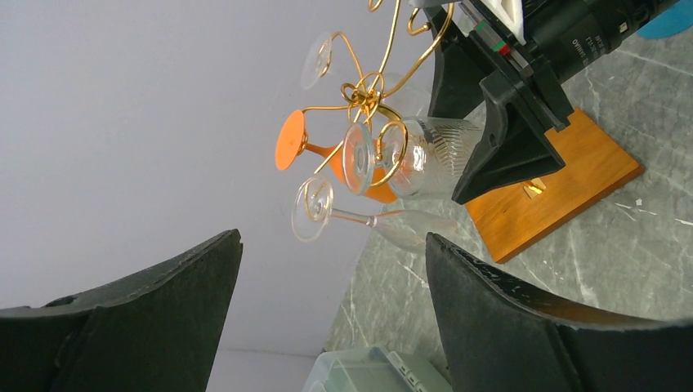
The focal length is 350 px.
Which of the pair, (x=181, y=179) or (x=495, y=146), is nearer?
(x=495, y=146)

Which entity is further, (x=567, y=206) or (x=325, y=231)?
(x=325, y=231)

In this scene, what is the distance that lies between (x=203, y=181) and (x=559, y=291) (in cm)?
57.6

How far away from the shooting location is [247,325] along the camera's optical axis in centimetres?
74.5

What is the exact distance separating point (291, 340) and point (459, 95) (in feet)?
2.269

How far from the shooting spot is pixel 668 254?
37.3cm

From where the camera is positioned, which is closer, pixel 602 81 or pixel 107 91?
pixel 602 81

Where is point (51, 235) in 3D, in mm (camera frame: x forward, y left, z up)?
(546, 461, -58)

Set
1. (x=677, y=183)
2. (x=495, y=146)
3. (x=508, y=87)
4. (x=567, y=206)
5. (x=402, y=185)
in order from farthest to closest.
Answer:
(x=567, y=206) → (x=677, y=183) → (x=402, y=185) → (x=495, y=146) → (x=508, y=87)

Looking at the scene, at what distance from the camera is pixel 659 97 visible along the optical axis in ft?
1.373

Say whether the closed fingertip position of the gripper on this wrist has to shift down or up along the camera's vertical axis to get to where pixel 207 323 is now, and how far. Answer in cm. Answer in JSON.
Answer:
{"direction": "down", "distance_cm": 2.3}

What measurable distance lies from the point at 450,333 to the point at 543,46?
18.4cm

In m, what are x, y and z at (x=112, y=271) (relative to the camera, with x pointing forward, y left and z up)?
(0.601, 0.401, -0.126)

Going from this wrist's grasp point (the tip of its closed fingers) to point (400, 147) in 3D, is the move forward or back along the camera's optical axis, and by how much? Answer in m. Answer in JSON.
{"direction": "forward", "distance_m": 0.115}

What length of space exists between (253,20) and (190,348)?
60.2cm

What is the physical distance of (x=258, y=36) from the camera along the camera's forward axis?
0.597 metres

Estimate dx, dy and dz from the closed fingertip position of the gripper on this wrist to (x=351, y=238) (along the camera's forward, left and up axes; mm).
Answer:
(645, -20, -72)

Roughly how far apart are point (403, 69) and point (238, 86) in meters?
0.340

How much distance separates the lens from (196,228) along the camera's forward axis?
0.643 m

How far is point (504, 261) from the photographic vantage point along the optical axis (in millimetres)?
515

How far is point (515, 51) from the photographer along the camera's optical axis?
194 millimetres

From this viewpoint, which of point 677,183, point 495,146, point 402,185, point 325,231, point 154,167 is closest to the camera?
point 495,146

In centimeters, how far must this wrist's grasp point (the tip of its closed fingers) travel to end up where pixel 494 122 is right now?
13.1

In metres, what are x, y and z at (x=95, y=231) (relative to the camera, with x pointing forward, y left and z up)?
(0.572, 0.410, -0.054)

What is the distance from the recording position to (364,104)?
34.1 cm

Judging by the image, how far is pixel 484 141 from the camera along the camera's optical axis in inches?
9.10

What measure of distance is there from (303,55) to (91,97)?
343 millimetres
